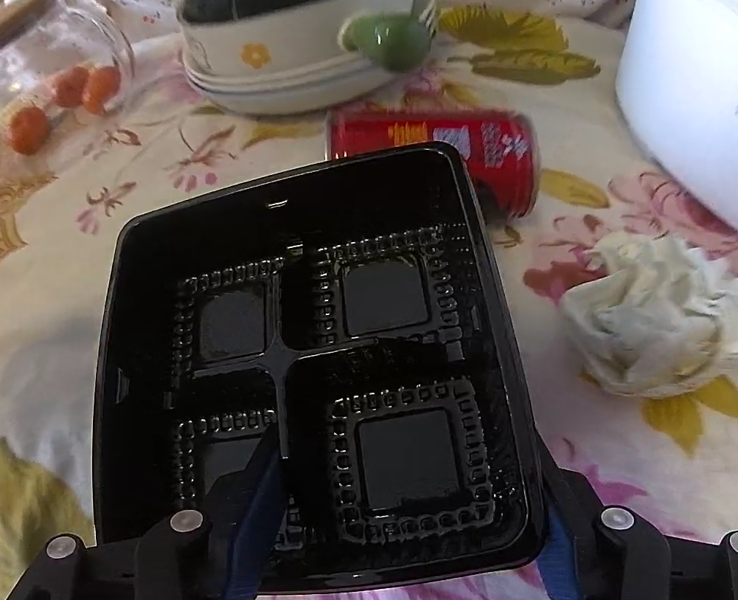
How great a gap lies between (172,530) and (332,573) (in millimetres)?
35

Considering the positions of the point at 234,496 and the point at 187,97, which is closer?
the point at 234,496

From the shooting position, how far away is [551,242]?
197 millimetres

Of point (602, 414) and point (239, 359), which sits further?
point (602, 414)

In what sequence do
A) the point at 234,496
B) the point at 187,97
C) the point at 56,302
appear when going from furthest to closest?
the point at 187,97 > the point at 56,302 > the point at 234,496

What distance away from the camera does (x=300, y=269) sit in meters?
0.14

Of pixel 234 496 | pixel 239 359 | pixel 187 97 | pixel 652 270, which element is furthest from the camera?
pixel 187 97

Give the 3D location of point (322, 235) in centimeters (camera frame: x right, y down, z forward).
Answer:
(-1.5, -2.1, 14.3)

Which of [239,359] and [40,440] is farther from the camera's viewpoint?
[40,440]

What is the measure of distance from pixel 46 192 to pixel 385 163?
0.876 ft

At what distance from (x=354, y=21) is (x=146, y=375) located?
19.1cm

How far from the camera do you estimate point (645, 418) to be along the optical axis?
150 mm

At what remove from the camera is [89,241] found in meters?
0.22

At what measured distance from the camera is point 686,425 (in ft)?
0.48

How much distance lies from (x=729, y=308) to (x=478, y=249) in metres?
0.10

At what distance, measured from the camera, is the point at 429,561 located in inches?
3.17

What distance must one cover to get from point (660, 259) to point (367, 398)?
0.411 feet

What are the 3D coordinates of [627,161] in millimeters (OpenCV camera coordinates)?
(147, -82, 224)

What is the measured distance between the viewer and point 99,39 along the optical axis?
11.86 inches

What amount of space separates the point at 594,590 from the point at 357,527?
6.1cm

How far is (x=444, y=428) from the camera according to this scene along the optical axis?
0.361 feet

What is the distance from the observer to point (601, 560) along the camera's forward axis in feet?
0.20

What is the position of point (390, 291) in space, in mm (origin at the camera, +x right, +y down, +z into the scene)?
(6, -2, 130)
